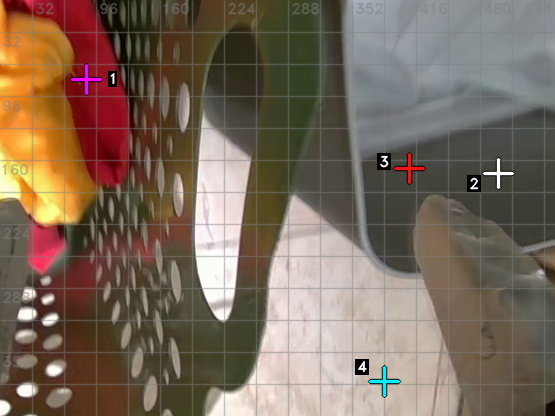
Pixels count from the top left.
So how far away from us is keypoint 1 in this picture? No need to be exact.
37 centimeters
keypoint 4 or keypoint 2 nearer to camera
Keypoint 2
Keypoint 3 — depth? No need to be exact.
42 centimeters
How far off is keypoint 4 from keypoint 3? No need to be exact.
40 centimeters
